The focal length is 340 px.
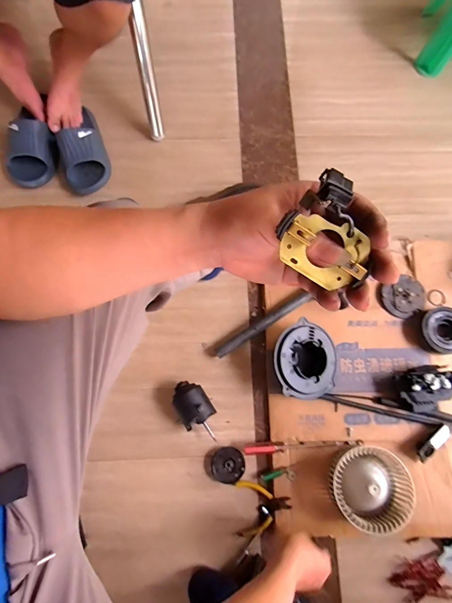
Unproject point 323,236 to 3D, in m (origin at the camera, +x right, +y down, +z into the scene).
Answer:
(0.066, -0.044, 0.230)

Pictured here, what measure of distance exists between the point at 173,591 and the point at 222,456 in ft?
0.841

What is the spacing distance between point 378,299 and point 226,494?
55.7 cm

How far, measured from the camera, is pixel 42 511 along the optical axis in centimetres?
36.0

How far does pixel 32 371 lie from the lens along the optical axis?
366 millimetres

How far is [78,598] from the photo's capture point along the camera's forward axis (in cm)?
35.7

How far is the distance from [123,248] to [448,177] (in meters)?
0.994

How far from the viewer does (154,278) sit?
30.0cm

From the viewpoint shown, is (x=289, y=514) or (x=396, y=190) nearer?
(x=289, y=514)

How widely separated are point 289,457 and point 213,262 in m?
0.565

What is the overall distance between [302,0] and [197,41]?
425 millimetres

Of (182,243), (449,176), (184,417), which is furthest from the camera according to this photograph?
(449,176)

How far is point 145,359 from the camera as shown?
77.2cm

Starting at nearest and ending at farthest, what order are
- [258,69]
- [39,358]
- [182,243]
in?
[182,243] → [39,358] → [258,69]

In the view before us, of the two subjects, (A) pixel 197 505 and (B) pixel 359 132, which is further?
(B) pixel 359 132

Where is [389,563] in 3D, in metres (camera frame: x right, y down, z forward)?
(0.329, 0.527, 0.683)

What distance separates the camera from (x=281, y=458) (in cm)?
70.8

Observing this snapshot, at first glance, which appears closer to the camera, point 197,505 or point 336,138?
point 197,505

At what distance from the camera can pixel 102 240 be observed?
27.7 cm

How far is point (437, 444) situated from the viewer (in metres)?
0.701

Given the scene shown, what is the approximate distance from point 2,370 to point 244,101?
0.956 metres

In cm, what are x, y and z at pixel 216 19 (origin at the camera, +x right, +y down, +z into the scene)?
(-3.1, -91.8, 110.5)

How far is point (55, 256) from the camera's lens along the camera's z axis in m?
0.278
